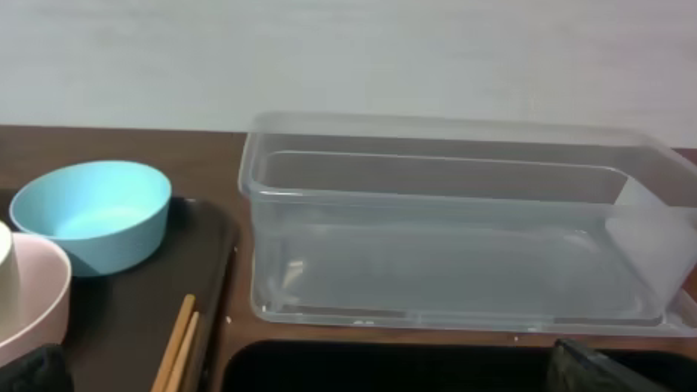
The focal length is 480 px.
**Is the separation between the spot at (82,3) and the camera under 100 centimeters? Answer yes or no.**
Yes.

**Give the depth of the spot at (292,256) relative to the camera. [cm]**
33.7 centimeters.

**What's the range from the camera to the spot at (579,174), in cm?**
43.8 centimeters.

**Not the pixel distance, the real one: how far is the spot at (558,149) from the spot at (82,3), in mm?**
530 millimeters.

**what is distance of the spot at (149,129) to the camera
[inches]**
24.0 inches.

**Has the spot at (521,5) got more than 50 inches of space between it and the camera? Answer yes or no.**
No.

